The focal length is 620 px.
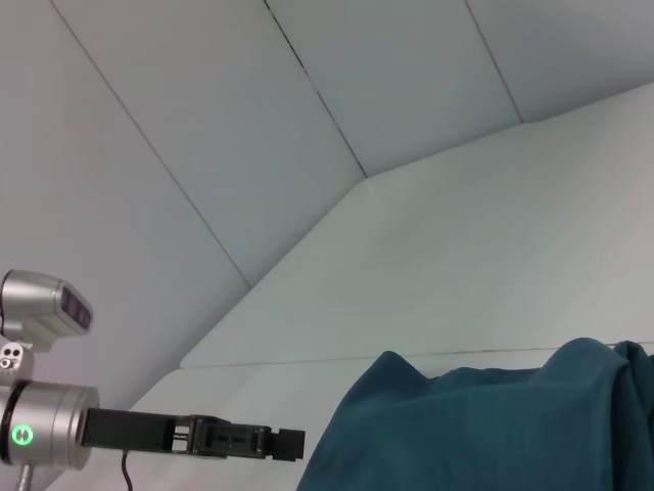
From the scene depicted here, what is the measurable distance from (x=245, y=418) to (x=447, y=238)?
343 mm

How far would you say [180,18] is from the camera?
1099 mm

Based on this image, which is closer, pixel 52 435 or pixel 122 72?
pixel 52 435

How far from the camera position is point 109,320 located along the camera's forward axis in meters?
0.982

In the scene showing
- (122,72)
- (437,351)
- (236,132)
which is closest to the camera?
(437,351)

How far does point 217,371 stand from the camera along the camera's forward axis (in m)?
0.874

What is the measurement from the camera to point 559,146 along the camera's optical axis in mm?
882

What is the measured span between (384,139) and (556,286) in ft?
2.371

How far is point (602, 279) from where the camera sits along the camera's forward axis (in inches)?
21.68

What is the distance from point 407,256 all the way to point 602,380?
0.470 m

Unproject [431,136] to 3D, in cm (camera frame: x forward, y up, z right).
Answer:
(118.4, 21.3, 18.9)

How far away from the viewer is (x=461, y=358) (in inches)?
22.26

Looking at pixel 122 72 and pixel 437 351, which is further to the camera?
pixel 122 72

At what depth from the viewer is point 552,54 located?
955 mm

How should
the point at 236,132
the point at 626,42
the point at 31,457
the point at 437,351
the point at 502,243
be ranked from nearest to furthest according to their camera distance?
the point at 31,457
the point at 437,351
the point at 502,243
the point at 626,42
the point at 236,132

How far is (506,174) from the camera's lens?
903 mm

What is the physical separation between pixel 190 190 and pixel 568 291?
72.1 centimetres

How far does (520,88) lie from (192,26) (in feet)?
1.906

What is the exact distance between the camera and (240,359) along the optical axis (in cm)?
86.2

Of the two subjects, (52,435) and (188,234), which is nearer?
(52,435)

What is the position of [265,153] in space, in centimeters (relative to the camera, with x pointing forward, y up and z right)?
(120.0, 18.3, -13.1)

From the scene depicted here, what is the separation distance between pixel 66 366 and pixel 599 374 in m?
0.785

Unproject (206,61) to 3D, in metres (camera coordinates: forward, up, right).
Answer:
(1.130, 0.338, -0.228)
